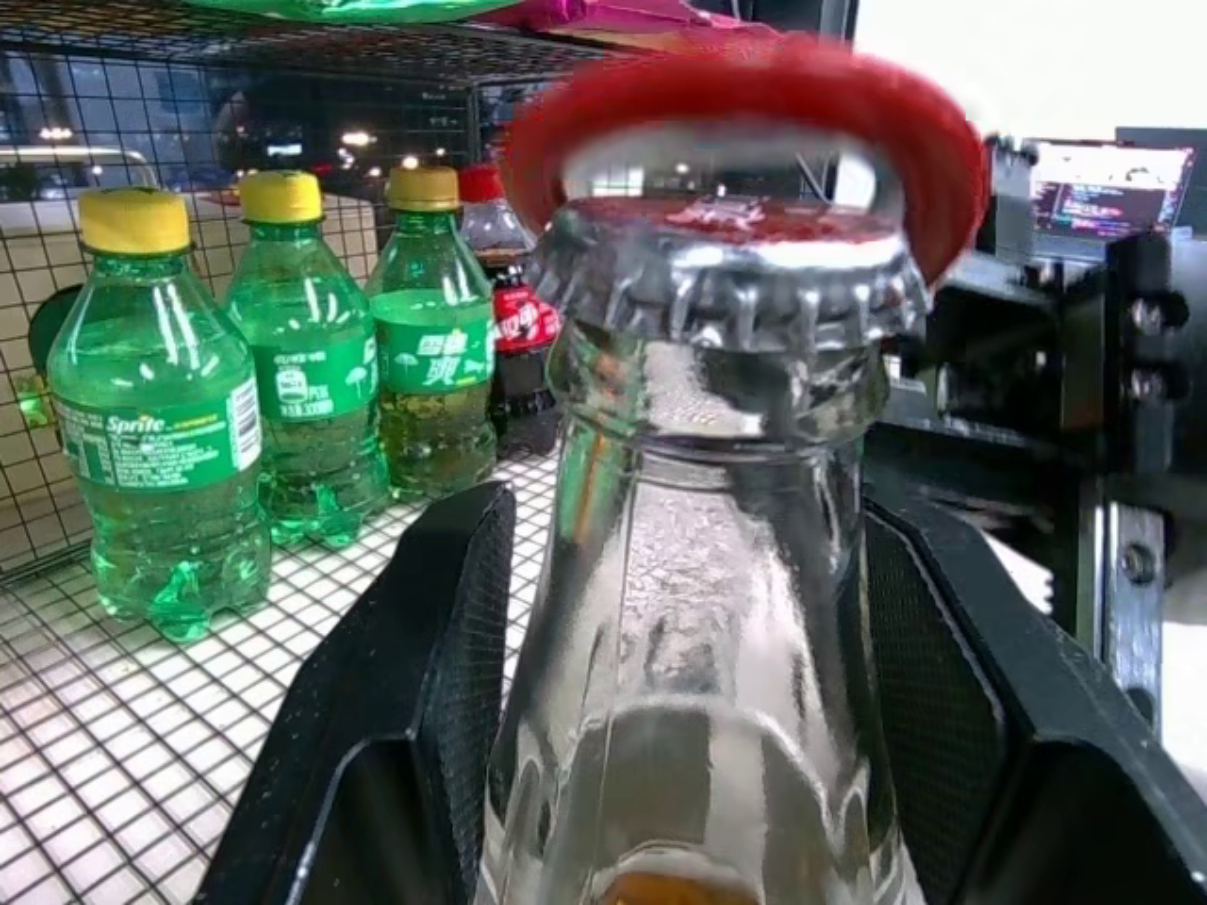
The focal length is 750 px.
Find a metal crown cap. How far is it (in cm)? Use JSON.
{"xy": [740, 274], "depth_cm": 6.1}
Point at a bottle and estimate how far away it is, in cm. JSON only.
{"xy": [153, 376], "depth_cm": 24.7}
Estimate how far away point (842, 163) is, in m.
0.064
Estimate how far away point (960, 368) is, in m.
0.132
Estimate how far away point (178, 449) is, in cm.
25.4
